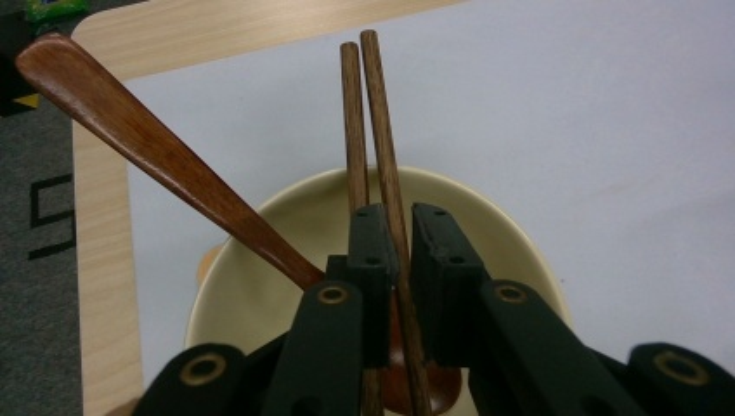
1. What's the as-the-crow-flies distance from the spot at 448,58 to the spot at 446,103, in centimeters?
3.3 cm
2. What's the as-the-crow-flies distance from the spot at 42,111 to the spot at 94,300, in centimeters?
109.9 cm
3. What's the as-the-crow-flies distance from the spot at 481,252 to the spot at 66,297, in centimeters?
100.5 cm
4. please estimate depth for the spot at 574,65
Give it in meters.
0.232 m
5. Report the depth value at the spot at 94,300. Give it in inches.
8.2 in
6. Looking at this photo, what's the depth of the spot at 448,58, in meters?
0.235 m
